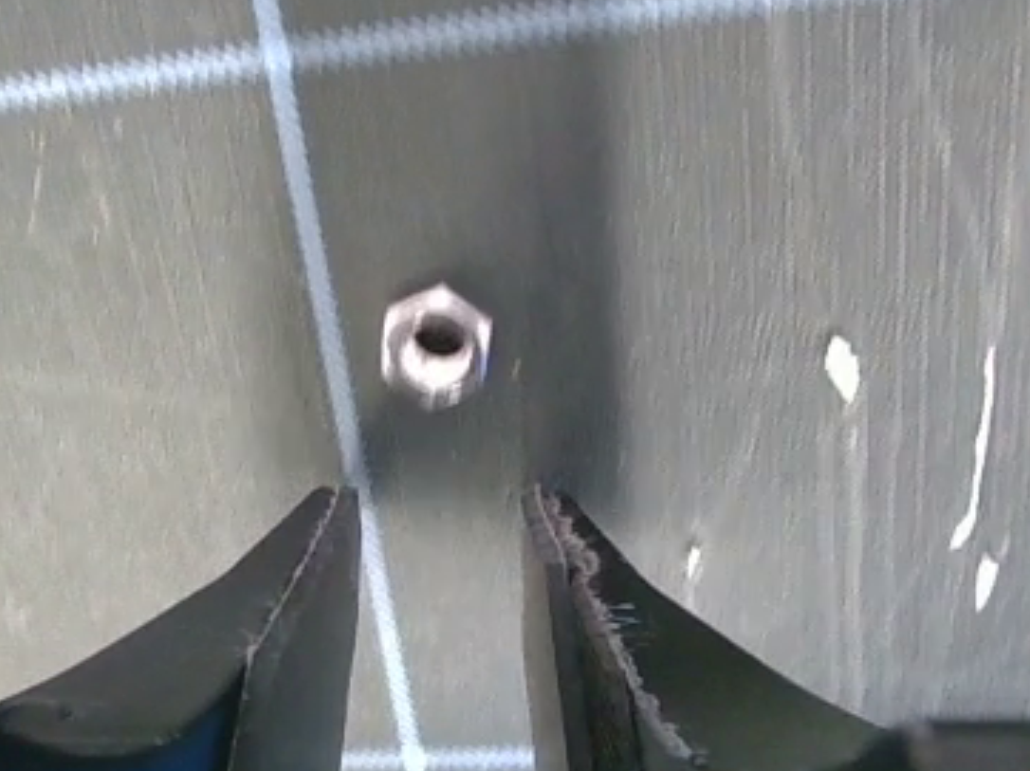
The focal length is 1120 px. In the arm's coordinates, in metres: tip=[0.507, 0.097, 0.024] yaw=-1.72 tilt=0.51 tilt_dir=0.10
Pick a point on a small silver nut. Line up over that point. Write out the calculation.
Small silver nut: at (436, 337)
Going straight down, the gripper lands at: (441, 497)
Error right in the image ≈ 0.000 m
Error up in the image ≈ 0.024 m
Image right, in the arm's axes = (cos(yaw), sin(yaw)) = (cos(-1.72), sin(-1.72)) = (-0.149, -0.989)
Image up, in the arm's axes = (-sin(yaw), cos(yaw)) = (0.989, -0.149)
Move = error right * image right + error up * image up = 0.000 * (-0.149, -0.989) + 0.024 * (0.989, -0.149) = (0.024, -0.004) m
Goal = tip + move = (0.507, 0.097) + (0.024, -0.004) = (0.531, 0.093) m
Distance to move = sqrt(0.024^2 + (-0.004)^2) = 0.024 m
Lined up already (within 0.02 m)? 0.024 >= 0.02, so no
